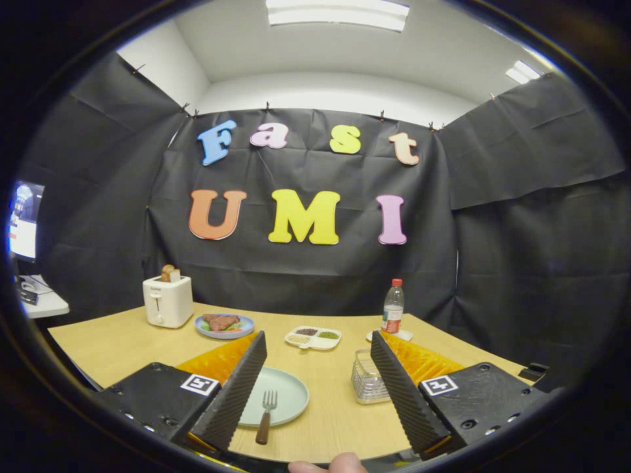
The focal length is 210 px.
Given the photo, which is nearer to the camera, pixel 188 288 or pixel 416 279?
pixel 188 288

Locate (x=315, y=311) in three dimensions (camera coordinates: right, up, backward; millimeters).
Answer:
(-5, -425, -987)

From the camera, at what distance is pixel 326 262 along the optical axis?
1.035 m

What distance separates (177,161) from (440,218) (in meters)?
1.654

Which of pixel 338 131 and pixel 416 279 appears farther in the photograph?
pixel 338 131

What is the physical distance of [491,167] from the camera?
735 millimetres

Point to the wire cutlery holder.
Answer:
(367, 380)

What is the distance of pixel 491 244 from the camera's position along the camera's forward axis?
0.761 m

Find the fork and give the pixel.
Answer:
[265, 415]

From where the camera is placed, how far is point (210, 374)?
0.073 meters

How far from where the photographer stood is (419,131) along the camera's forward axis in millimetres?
1198

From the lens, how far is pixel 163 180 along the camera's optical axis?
1.019 meters

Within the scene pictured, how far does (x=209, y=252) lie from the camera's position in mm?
995

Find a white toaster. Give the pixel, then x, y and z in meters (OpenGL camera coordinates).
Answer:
[167, 300], at (-0.440, -0.211, -0.485)

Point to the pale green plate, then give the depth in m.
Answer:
[287,397], 0.261 m

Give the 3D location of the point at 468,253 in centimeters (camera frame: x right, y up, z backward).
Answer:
(82.1, -10.2, -91.7)

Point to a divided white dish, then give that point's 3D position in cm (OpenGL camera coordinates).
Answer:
[313,337], at (-1.0, -34.9, -56.9)

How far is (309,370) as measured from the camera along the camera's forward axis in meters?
0.390

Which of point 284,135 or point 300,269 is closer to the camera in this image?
point 300,269

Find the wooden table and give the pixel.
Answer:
(116, 345)

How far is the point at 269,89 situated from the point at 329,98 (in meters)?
0.530

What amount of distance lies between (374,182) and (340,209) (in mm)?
279

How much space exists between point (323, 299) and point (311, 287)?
0.095 metres
